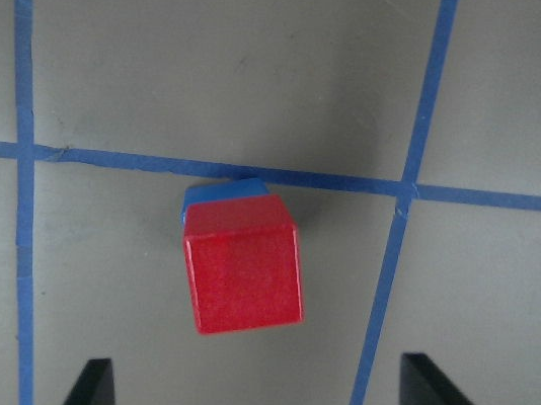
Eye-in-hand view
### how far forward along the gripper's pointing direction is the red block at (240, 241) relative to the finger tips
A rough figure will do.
5 cm.

